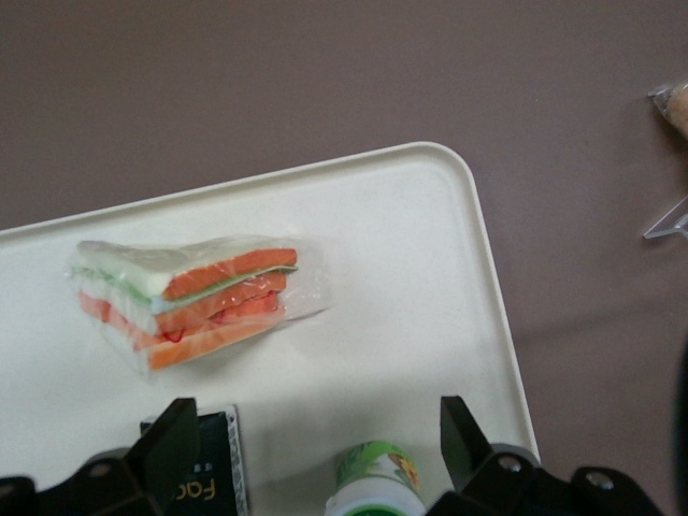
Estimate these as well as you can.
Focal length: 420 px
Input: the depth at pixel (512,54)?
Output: Somewhere near 11.4 inches.
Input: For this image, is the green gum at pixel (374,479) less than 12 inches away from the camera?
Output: yes
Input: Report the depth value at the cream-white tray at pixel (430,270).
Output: Somewhere near 10.7 inches.
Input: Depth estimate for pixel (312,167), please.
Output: It's about 11.0 inches away.
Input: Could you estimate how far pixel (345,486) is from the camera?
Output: It's 7.9 inches away.
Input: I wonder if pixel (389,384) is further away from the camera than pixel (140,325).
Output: yes
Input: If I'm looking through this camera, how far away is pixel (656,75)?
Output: The camera is 11.0 inches from pixel (656,75).
